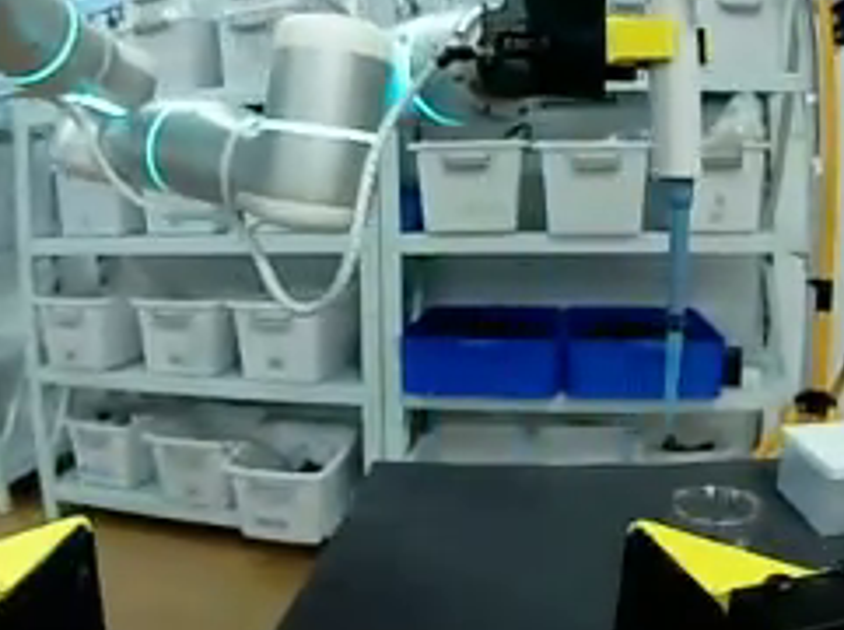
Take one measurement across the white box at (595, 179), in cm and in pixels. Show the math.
True size ≈ 22.7 cm
Endpoints: (595, 141), (595, 232)
Size in the image = 232 - 141 = 91 px
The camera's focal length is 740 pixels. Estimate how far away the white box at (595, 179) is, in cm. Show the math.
Depth = focal length * true size / size in the image = 740 * 22.7 / 91 = 184.6 cm
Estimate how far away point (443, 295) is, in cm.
247.8
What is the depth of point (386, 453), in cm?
202.0
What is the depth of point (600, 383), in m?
1.806
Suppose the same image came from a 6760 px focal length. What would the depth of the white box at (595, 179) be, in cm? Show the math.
Depth = focal length * true size / size in the image = 6760 * 22.7 / 91 = 1686.3 cm
